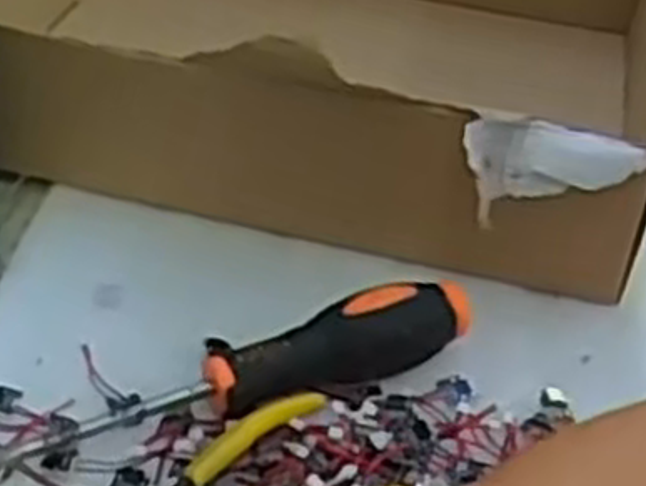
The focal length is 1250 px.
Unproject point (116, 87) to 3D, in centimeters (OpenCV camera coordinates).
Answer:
(-8.6, -6.5, 51.6)

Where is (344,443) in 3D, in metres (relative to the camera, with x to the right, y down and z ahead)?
(0.007, 0.070, 0.447)

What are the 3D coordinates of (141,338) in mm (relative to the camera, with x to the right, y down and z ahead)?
(-71, 37, 489)

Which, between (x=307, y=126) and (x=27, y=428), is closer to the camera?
(x=27, y=428)

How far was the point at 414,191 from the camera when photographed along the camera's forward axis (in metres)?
0.524

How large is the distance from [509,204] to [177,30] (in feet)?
1.022

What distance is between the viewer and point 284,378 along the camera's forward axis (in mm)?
462

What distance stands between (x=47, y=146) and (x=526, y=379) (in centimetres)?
22.8

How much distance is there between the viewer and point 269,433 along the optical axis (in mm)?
446

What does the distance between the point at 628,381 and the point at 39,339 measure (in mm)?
231

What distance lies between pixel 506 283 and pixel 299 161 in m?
0.103

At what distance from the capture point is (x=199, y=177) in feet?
1.779

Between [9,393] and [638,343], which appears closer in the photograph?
[9,393]

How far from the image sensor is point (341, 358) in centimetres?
46.7

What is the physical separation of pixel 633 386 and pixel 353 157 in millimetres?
141

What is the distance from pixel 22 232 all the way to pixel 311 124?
5.63 inches

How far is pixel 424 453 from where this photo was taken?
449 mm

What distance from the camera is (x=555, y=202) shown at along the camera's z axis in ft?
1.650

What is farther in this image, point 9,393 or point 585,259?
point 585,259

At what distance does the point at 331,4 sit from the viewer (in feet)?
2.457

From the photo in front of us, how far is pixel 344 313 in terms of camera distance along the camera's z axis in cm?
47.0
